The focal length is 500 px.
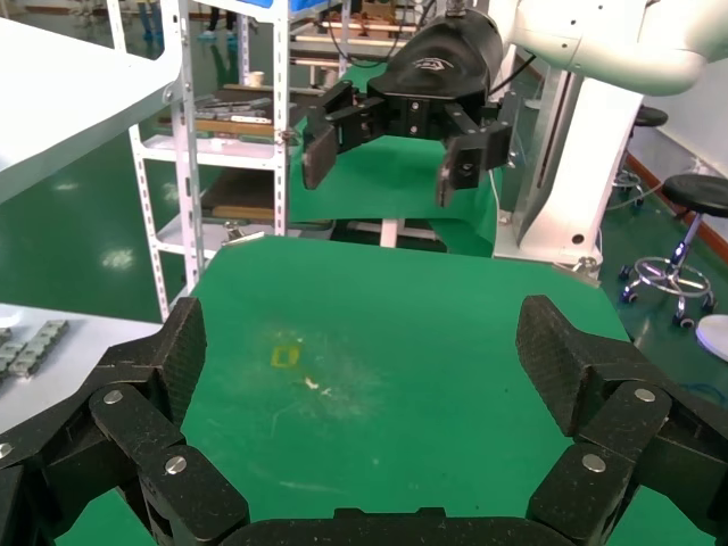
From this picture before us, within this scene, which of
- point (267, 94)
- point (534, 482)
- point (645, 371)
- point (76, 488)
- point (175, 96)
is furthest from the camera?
point (267, 94)

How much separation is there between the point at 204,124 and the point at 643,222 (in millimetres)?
2236

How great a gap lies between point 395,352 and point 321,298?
128 millimetres

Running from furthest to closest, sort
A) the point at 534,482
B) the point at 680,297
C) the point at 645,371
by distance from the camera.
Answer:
the point at 680,297
the point at 534,482
the point at 645,371

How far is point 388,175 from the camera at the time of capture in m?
1.206

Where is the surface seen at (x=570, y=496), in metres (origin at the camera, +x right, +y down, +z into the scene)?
(0.033, 0.036, 0.081)

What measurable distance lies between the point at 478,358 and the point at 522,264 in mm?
241

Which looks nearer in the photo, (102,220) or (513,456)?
(513,456)

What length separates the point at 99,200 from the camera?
7.497 feet

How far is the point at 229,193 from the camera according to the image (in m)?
1.520

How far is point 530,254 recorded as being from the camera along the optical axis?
1697mm

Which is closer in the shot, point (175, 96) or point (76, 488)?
point (76, 488)

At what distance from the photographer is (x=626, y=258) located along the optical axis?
2248 millimetres

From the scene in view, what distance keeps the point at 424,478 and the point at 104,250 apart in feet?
6.179

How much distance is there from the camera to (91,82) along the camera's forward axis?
0.560m

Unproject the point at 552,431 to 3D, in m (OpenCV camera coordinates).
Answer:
(0.184, 0.157, 0.500)

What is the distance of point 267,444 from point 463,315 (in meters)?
0.309

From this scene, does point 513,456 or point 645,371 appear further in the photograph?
point 513,456

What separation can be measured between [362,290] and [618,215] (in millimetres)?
2378

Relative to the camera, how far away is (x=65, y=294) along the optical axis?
168.6 centimetres

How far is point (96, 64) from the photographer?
574mm

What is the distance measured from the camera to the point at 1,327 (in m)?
0.654

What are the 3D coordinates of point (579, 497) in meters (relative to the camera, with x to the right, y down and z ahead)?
(0.034, 0.036, 0.081)
